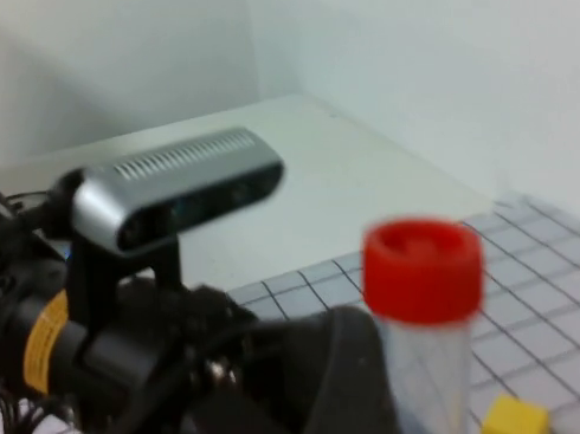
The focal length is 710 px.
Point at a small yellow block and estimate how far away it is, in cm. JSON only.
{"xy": [511, 415], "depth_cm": 49.2}
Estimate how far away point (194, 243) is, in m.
0.871
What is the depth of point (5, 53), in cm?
125.5
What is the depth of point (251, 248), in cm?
83.2
